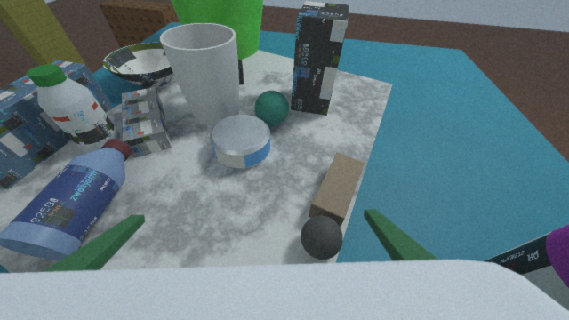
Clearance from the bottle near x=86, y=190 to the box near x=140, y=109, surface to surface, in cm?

0.5

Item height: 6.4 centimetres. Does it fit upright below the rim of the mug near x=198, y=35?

yes

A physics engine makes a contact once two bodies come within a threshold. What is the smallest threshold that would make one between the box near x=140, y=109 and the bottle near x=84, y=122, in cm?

1.7

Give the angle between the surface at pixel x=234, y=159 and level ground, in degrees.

89

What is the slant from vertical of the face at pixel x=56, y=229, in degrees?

37

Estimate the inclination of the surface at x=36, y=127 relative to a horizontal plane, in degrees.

90

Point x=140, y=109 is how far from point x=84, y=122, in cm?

7.0

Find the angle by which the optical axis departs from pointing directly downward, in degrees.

41

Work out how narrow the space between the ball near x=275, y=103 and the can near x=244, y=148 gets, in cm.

0.7

